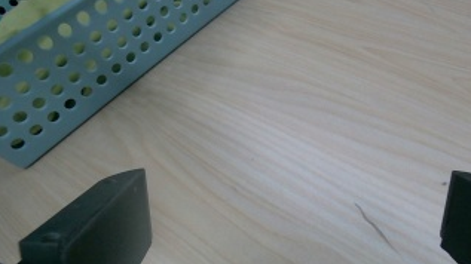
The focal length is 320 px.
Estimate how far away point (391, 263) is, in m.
0.176
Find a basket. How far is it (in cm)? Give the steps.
Pixel: (33, 89)
Edge pixels: (61, 8), (124, 87)
Size in the image = √((124 - 61)² + (87 - 8)²) = 101 px
Actual size ≈ 7.3 cm
Depth = focal length · actual size / size in the image = 320 · 7.3 / 101 = 23.1 cm
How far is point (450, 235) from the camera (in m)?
0.086
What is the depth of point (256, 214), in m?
0.202
